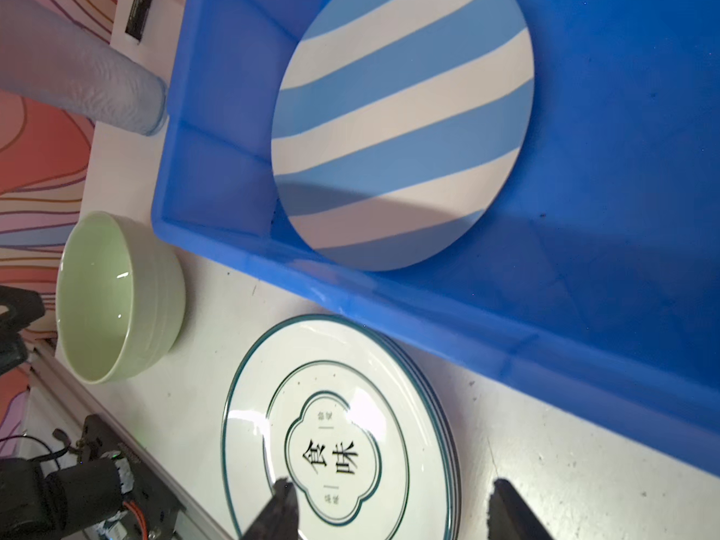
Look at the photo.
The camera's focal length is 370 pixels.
Best lateral move for the gripper to line up with the white plate at 334,419: left.
Which way the blue-and-white striped plate at 402,112 moves to reach the plastic bin at 689,280, left or right in the image: right.
The gripper lines up with the pale green bowl at 94,301 by moving to the left.
the depth move for the plastic bin at 689,280 to reach the white plate at 334,419, relative to the camera, is farther
